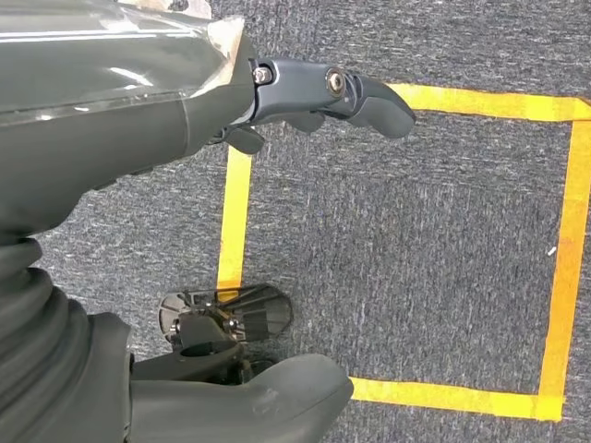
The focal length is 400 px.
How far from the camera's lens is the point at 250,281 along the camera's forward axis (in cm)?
48.6

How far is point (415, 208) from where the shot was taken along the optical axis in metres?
0.47

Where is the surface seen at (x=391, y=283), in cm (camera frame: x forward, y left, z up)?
(47.7, -11.6, -7.5)

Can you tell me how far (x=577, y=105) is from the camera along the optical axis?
1.479ft

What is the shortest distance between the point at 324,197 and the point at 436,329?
0.693 ft

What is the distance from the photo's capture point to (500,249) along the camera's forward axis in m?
0.47

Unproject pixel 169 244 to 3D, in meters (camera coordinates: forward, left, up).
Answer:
(0.497, 0.154, -0.028)

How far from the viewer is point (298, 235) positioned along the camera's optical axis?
0.48 meters

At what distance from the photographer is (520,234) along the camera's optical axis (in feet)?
1.53

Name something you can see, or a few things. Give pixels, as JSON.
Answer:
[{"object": "yellow tape square", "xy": [570, 230]}]

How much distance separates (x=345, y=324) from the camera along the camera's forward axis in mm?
483

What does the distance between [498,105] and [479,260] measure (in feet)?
0.61

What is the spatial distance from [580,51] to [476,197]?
0.691 ft

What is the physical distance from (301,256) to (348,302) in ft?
0.26

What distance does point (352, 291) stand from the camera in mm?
480
